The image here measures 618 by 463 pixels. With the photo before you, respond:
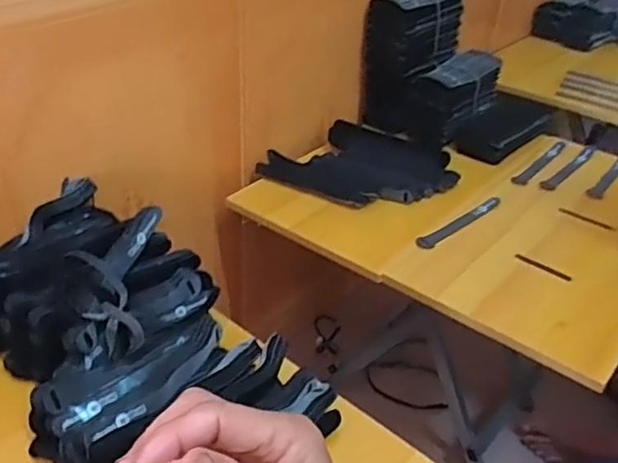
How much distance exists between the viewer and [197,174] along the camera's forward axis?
3.191 ft

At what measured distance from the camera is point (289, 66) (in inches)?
41.03

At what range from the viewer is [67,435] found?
0.53 metres

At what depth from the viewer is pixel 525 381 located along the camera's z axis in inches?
52.21

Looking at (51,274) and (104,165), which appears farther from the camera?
(104,165)

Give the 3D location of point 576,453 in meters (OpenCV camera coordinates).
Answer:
(0.495, 0.413, 1.137)

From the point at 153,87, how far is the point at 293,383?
19.07 inches

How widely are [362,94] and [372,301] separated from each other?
0.49 m

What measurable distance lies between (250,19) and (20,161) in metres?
0.41

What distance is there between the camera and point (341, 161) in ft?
3.46

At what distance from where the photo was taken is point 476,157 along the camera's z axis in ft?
3.72

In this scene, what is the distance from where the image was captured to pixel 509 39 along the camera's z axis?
5.604 ft

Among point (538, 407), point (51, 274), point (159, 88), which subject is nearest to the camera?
point (51, 274)

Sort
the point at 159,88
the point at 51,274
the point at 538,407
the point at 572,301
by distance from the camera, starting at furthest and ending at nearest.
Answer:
the point at 538,407 → the point at 159,88 → the point at 572,301 → the point at 51,274

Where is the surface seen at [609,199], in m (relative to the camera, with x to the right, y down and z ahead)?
(0.488, -0.050, 1.034)

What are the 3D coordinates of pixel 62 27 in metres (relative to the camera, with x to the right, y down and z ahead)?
(-0.294, -0.243, 0.736)

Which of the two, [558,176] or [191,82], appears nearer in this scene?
[191,82]

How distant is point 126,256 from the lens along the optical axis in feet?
2.24

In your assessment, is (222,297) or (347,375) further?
(347,375)

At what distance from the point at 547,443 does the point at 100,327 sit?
3.022 feet

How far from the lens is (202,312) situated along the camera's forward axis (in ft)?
2.26

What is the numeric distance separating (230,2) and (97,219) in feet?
1.23

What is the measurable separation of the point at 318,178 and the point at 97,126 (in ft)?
1.19
